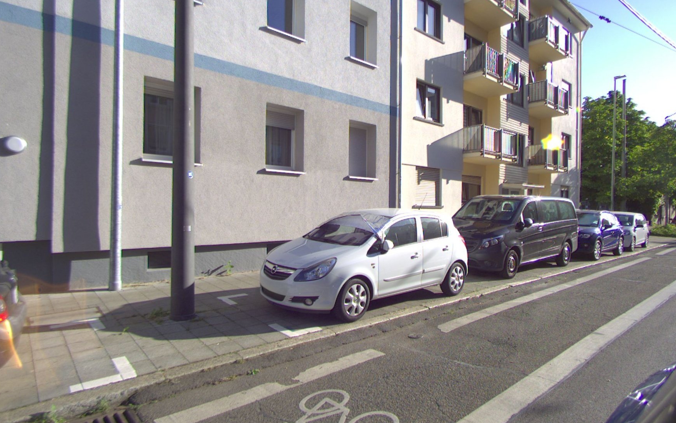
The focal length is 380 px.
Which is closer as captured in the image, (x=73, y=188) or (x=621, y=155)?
(x=73, y=188)

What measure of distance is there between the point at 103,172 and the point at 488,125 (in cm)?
1218

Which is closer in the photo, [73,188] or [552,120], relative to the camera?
[73,188]

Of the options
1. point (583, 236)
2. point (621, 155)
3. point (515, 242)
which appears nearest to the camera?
point (515, 242)

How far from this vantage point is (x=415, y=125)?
12239 mm

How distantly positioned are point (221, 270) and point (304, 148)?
331 cm

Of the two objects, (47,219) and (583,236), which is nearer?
(47,219)

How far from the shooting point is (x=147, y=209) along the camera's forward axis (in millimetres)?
6873

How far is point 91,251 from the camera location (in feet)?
21.1

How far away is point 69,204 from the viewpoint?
20.1ft

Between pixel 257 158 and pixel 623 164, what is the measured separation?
95.8 ft

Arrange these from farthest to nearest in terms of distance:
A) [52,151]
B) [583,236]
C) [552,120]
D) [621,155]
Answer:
[621,155] → [552,120] → [583,236] → [52,151]

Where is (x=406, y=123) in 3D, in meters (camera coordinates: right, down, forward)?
(2.13, -2.62, 11.97)

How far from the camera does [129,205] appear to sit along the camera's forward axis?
22.0 ft

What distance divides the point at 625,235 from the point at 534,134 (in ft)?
23.8

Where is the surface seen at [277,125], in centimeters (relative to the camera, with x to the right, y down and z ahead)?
(-144, -198, 911)

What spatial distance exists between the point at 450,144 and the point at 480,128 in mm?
1278

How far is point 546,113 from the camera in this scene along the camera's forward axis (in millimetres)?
19330

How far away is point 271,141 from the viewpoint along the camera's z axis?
936 centimetres

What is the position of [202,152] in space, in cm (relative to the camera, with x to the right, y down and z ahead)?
(-269, -112, 752)

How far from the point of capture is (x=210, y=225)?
7665mm

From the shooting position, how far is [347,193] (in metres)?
10.1

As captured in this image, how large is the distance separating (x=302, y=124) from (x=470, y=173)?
29.5 feet
